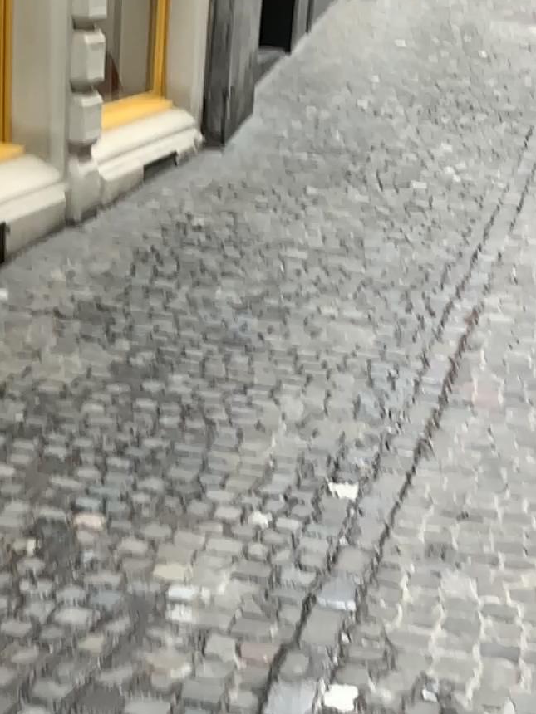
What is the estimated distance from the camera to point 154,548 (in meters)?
3.56

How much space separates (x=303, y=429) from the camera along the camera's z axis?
440 cm

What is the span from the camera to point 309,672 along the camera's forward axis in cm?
299

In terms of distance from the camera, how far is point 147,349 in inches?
193

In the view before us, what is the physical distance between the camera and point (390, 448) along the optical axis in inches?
170

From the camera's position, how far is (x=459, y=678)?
2.99 metres

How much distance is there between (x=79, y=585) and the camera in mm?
3321
